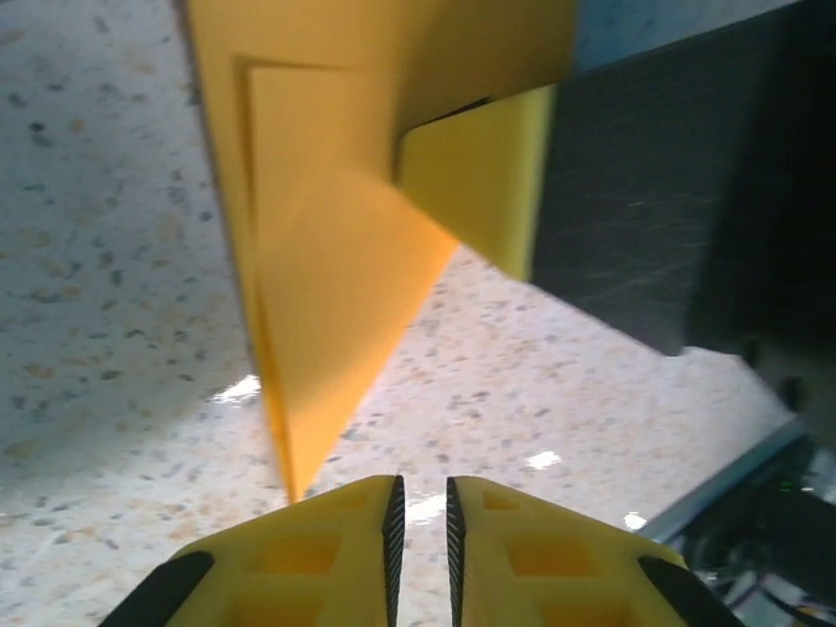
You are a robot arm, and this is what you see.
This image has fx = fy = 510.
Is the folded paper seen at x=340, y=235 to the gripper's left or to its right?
left
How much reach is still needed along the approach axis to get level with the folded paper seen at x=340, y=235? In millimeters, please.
42 mm
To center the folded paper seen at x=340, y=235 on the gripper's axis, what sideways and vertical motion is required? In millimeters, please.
19 mm to the left; 36 mm up
